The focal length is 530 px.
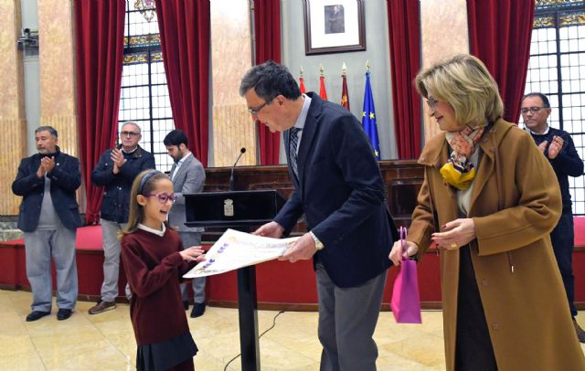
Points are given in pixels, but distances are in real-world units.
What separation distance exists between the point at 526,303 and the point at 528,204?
28cm

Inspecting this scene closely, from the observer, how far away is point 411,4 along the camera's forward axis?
24.3ft

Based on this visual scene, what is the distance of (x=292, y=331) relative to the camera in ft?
13.1

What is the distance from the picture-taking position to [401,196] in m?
5.54

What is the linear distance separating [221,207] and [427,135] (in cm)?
514

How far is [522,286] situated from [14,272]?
5.78 meters

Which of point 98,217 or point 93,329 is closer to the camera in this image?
point 93,329

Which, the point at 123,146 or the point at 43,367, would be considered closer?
the point at 43,367

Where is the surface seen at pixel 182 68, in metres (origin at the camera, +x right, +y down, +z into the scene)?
(-1.64, -1.75, 7.90)

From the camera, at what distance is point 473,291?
1599 millimetres

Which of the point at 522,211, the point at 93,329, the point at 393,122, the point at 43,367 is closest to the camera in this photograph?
the point at 522,211

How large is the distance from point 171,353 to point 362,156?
1180mm

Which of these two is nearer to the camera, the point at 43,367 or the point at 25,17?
the point at 43,367

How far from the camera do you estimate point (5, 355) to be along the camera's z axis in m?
3.61

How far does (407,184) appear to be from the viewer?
5523mm

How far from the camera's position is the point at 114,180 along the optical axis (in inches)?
184

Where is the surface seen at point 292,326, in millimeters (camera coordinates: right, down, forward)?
(4, 1095, 4117)

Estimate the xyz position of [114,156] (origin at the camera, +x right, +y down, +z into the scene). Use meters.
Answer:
(-1.52, -0.25, 4.55)

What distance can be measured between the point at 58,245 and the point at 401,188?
11.0 ft

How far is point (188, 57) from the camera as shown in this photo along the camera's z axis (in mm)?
7863

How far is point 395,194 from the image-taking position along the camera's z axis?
5559 millimetres

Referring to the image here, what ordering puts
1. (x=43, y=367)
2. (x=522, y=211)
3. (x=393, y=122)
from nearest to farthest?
(x=522, y=211)
(x=43, y=367)
(x=393, y=122)

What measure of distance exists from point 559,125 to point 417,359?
594 centimetres
